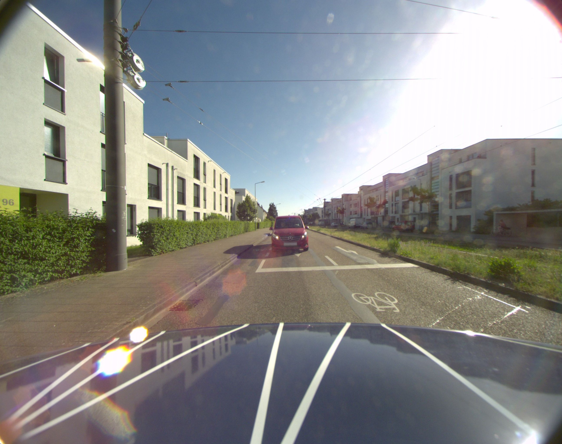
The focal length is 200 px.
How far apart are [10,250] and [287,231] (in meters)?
8.47

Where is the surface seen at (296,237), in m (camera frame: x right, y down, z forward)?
(0.74, 0.69, 10.10)

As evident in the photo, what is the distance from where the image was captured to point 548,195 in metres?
26.3

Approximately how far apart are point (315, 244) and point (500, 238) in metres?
19.0

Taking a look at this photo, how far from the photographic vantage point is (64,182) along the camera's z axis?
8.04m

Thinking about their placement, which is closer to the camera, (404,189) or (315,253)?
(315,253)

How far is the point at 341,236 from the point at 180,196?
48.2ft

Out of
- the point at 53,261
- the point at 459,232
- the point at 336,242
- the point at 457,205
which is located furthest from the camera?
the point at 457,205

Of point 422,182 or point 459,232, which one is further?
point 422,182

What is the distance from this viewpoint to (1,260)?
149 inches

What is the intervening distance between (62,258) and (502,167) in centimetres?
4160

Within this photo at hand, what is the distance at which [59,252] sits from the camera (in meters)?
4.79

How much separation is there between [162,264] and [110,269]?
1.73 metres

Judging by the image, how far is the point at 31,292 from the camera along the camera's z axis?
453cm

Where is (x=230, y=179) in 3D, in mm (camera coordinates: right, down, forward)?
(-8389, -7239, 31815)

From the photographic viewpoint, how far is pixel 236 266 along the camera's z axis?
773 centimetres

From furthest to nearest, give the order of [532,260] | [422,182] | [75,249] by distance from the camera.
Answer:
[422,182] → [532,260] → [75,249]

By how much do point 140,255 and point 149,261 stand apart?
1.91m

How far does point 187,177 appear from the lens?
1800cm

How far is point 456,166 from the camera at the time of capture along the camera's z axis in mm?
29217

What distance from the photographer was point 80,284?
5.02m

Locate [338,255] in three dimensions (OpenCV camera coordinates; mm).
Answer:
(2752, 1487, 9543)

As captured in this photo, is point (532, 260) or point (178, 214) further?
point (178, 214)
